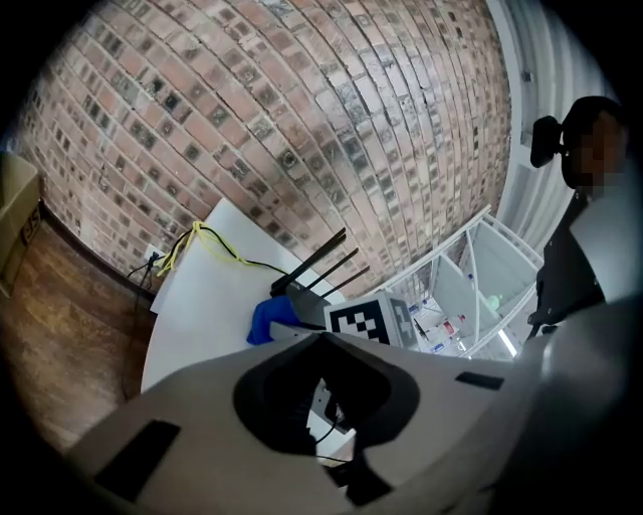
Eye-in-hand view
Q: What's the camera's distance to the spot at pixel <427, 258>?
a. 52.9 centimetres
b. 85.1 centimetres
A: b.
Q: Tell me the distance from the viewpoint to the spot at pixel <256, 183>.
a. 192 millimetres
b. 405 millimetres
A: b.
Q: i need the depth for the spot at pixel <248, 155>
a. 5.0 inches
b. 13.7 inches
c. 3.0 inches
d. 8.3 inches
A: b.
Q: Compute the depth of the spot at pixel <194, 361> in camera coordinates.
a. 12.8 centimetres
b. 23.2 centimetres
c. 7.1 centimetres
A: a.
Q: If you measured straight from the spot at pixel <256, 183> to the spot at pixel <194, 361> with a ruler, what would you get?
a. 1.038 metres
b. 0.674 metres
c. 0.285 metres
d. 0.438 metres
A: d.
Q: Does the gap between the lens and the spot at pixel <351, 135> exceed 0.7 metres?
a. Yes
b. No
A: b.
